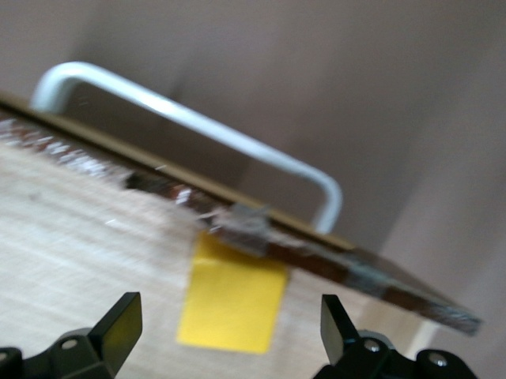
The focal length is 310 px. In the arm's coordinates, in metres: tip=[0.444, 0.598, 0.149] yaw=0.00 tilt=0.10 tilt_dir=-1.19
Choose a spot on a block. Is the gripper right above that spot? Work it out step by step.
Block: at (232, 305)
Where the gripper would land: (234, 301)
Error right in the picture ≈ -0.002 m
Error up in the picture ≈ 0.000 m
Picture right, in the arm's axes = (cos(yaw), sin(yaw)) = (cos(0.00), sin(0.00)) = (1.000, 0.000)
Picture up, in the arm's axes = (-sin(yaw), cos(yaw)) = (0.000, 1.000)
Move = error right × picture right + error up × picture up = -0.002 × (1.000, 0.000) + 0.000 × (0.000, 1.000) = (-0.002, 0.000) m
Target = tip + move = (0.444, 0.598) + (-0.002, 0.000) = (0.442, 0.598) m
Distance to move = √((-0.002)² + 0.000²) = 0.002 m
Lined up (within 0.02 m)? 0.002 < 0.02, so yes
